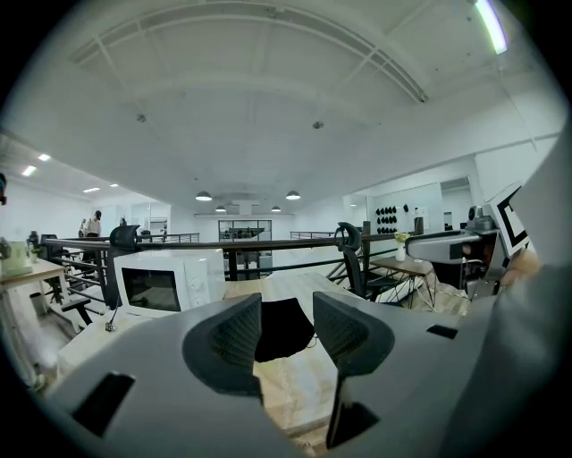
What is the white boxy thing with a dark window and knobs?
A microwave oven.
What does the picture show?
A fisheye view from a gripper over a wooden table in a bright, white-walled room with a microwave, chairs and dark railings.
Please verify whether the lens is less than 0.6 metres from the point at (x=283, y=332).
yes
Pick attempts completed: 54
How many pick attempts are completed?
54 pick attempts.
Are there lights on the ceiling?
Yes, there are lights on the ceiling.
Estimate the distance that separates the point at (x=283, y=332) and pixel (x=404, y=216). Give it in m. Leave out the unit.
5.13
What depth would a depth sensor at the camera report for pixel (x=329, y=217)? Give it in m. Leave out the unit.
5.10
